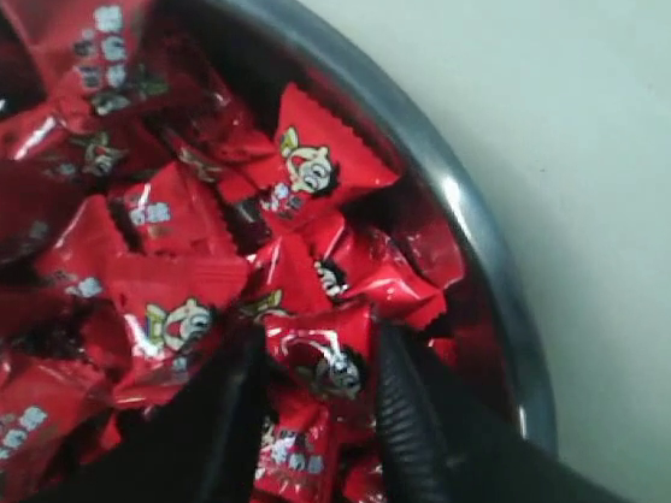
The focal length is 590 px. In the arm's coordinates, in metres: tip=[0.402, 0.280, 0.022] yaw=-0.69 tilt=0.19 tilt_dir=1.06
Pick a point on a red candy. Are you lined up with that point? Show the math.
Red candy: at (329, 164)
Going straight down, the gripper lands at: (322, 357)
Offset right in the image ≈ 0.000 m
Offset up in the image ≈ 0.039 m
Image right, in the arm's axes = (cos(yaw), sin(yaw)) = (cos(-0.69), sin(-0.69)) = (0.771, -0.637)
Image up, in the arm's axes = (-sin(yaw), cos(yaw)) = (0.637, 0.771)
Move = offset right × image right + offset up × image up = 0.000 × (0.771, -0.637) + 0.039 × (0.637, 0.771) = (0.025, 0.030) m
Goal = tip + move = (0.402, 0.280) + (0.025, 0.030) = (0.427, 0.310) m
Distance to move = √(0.025² + 0.030²) = 0.039 m
Lined up (within 0.02 m)? 0.039 ≥ 0.02, so no
